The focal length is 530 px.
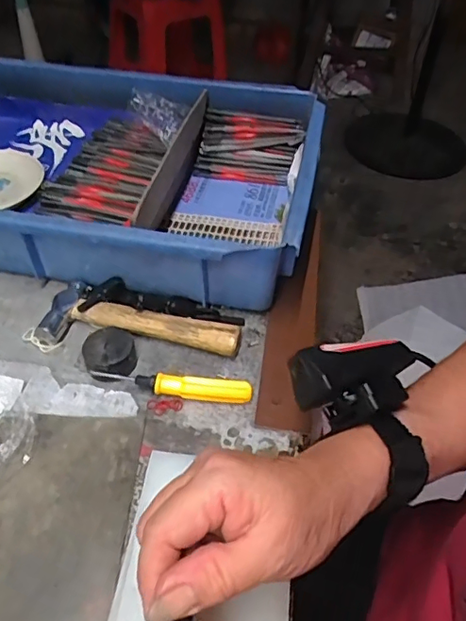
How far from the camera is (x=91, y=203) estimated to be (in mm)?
508

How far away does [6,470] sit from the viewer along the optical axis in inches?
13.57

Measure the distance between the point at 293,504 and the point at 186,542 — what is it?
0.166ft

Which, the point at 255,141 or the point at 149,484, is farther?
the point at 255,141

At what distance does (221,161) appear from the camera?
59.1cm

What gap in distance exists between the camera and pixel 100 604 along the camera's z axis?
0.961ft

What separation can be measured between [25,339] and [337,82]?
2.52 meters

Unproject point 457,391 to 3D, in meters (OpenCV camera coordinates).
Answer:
(0.136, 0.048, 0.326)

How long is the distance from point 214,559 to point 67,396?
0.656 feet

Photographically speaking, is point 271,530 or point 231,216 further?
point 231,216

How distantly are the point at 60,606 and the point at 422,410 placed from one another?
0.748 ft

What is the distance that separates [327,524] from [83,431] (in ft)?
0.61

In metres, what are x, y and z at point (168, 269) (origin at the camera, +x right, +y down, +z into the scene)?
(-0.052, -0.033, 0.420)

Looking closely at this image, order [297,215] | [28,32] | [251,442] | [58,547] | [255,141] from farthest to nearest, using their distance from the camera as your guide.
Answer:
[28,32] → [255,141] → [297,215] → [251,442] → [58,547]

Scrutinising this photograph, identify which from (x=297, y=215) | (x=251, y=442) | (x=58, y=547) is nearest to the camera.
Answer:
(x=58, y=547)

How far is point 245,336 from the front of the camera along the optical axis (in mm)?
432

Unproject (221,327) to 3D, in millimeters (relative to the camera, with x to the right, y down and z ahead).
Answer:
(-9, 12, 412)

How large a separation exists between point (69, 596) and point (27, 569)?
0.03 meters

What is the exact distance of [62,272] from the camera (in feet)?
1.49

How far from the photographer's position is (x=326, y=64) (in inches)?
100.91

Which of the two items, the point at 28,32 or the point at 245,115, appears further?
the point at 28,32

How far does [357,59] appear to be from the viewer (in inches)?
100.44

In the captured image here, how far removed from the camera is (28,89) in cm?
63.4
